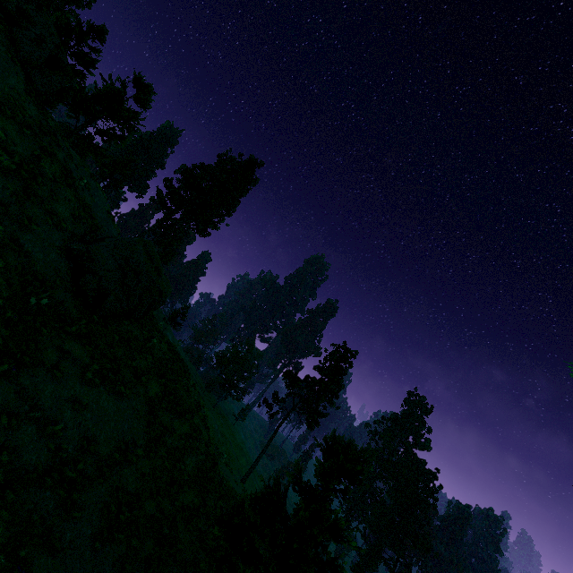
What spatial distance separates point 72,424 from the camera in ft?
29.5

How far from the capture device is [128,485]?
34.3ft

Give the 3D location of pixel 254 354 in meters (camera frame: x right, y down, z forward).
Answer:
(-8.66, 18.66, 78.06)

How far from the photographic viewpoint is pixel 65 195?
1266 cm

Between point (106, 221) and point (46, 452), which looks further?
point (106, 221)

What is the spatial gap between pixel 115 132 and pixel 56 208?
687 inches

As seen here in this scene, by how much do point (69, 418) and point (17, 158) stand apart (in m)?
8.95

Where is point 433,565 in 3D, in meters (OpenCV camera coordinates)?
(41.00, 77.63, 79.75)

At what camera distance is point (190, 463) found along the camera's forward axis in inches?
555

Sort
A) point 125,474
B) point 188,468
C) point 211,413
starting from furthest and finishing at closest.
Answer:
point 211,413 > point 188,468 > point 125,474

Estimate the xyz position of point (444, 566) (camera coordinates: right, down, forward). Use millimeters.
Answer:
(43642, 77271, 79125)

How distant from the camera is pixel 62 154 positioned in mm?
13953

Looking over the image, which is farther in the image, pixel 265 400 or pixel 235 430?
pixel 235 430

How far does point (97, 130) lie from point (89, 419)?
25.4 meters

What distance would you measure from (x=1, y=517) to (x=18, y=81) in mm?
14990

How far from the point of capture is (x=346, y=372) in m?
44.9

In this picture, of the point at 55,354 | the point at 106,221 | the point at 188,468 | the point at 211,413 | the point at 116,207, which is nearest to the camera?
the point at 55,354

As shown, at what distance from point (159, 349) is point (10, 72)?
13088 millimetres

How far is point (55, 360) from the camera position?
30.2ft

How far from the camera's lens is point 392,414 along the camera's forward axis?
2692 inches

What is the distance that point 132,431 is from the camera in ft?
38.0

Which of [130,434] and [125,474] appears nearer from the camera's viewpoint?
[125,474]

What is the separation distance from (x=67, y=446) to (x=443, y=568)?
113 meters
